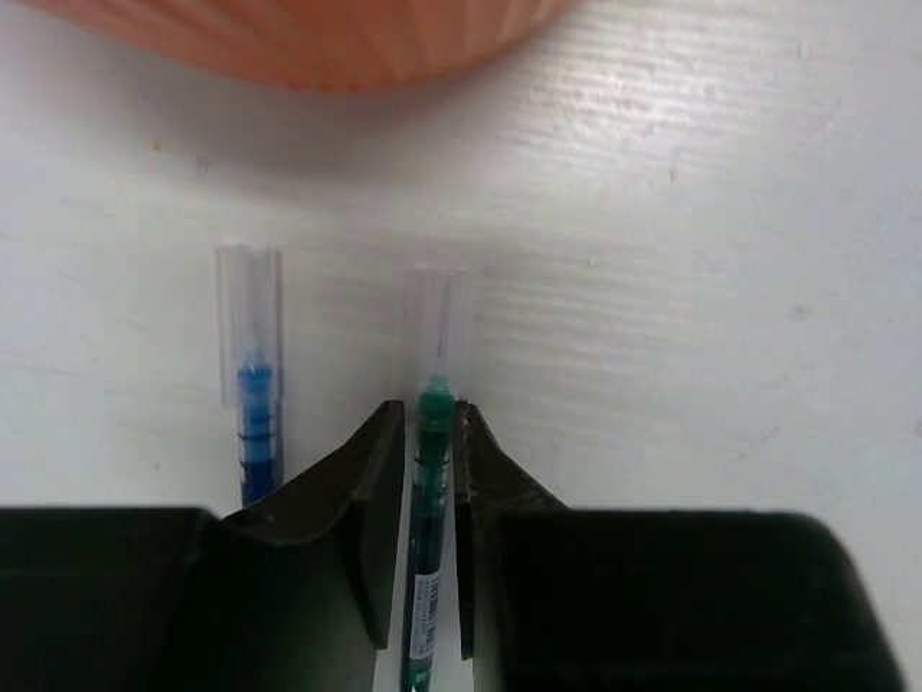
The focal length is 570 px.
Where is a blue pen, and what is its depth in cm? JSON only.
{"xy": [248, 267], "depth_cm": 14.3}
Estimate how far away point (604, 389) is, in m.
0.149
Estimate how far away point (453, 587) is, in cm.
16.7
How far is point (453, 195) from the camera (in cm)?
13.7
